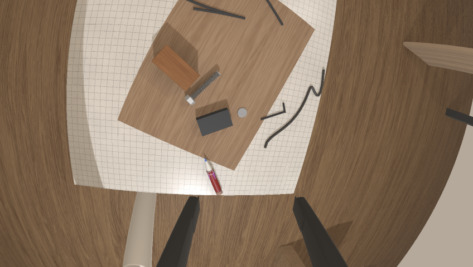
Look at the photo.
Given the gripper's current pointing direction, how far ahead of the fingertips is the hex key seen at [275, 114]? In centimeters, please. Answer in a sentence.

Ignoring sideways offset, the hex key seen at [275, 114] is ahead of the fingertips along the tool axis by 32.0 cm.

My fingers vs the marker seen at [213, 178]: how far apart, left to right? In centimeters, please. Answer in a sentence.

The lateral move that lines the hand up with the marker seen at [213, 178] is 5.8 cm left.

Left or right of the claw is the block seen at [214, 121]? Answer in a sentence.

To line up with the block seen at [214, 121], the gripper must shift left.

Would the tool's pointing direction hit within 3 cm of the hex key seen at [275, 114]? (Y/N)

N

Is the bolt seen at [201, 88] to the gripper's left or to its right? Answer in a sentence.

To grasp the bolt seen at [201, 88], the jaws have to slide left.

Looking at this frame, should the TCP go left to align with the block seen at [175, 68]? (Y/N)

Y

